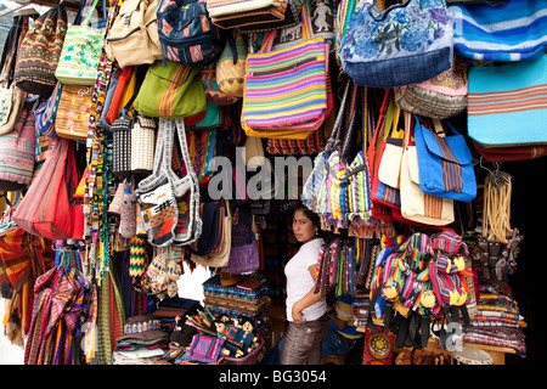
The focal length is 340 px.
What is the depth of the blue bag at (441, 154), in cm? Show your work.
Opposite edges: (444, 121), (454, 200)
Real size ≈ 35.0 cm
Apparent size = sqrt((454 - 444)^2 + (200 - 121)^2) = 80 px
Depth = focal length * real size / apparent size = 340 * 35.0 / 80 = 148.8 cm
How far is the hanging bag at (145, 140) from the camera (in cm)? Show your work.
Opposite edges: (144, 116), (140, 171)
Real size ≈ 36.1 cm
Apparent size = sqrt((144 - 140)^2 + (171 - 116)^2) = 55 px
Depth = focal length * real size / apparent size = 340 * 36.1 / 55 = 223.2 cm
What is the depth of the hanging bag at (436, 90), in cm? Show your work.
Opposite edges: (395, 104), (468, 66)
Real size ≈ 35.4 cm
Apparent size = sqrt((468 - 395)^2 + (104 - 66)^2) = 82 px
Depth = focal length * real size / apparent size = 340 * 35.4 / 82 = 146.8 cm
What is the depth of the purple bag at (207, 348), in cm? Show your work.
Opposite edges: (186, 351), (221, 351)
Real size ≈ 25.8 cm
Apparent size = 221 - 186 = 35 px
Depth = focal length * real size / apparent size = 340 * 25.8 / 35 = 250.6 cm
